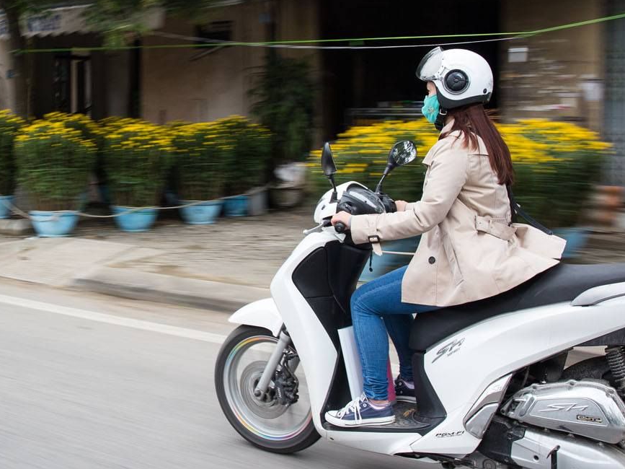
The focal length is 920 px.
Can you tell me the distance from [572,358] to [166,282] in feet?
12.2

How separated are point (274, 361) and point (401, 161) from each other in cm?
115

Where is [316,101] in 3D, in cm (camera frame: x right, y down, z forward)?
(5, -183, 1273)

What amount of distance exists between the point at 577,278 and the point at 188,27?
12.0 m

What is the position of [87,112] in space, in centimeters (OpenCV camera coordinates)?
(-445, -241, 1809)

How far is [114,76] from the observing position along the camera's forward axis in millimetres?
16658

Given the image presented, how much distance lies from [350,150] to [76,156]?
407 centimetres

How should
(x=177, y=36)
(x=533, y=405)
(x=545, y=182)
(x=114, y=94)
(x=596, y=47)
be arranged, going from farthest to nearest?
1. (x=114, y=94)
2. (x=177, y=36)
3. (x=596, y=47)
4. (x=545, y=182)
5. (x=533, y=405)

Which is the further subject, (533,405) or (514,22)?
(514,22)

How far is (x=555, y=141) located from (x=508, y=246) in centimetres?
431

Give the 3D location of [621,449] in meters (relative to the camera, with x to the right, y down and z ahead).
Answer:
(1.07, 0.75, 3.29)

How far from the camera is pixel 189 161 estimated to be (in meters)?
11.1

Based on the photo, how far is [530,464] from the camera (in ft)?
11.1

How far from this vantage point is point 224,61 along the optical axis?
14079 mm

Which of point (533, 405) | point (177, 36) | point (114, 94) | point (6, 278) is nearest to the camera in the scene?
point (533, 405)

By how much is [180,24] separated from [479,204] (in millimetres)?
11743

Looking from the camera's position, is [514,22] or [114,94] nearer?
[514,22]

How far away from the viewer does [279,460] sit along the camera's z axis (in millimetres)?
4203

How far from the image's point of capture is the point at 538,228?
3768 millimetres

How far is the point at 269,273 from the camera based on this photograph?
8.22 m

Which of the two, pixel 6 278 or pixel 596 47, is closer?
pixel 6 278

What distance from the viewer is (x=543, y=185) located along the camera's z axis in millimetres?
7377

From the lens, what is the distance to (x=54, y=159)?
10346 millimetres
